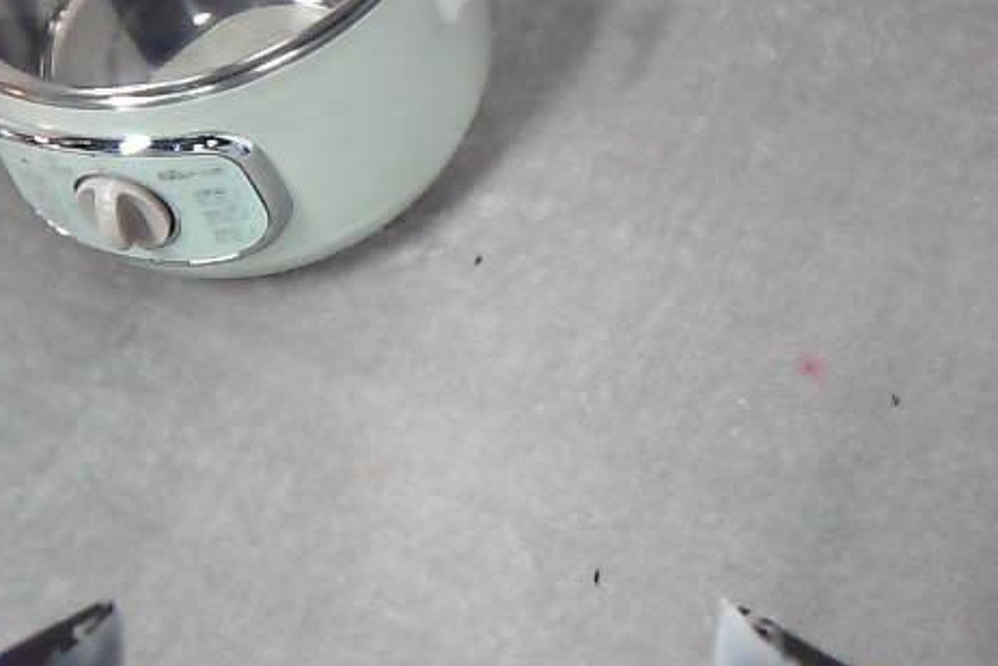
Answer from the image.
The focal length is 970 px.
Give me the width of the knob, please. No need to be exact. 4 cm
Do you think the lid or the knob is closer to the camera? the knob
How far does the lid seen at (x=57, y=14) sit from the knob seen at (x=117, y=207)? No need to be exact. 14 cm
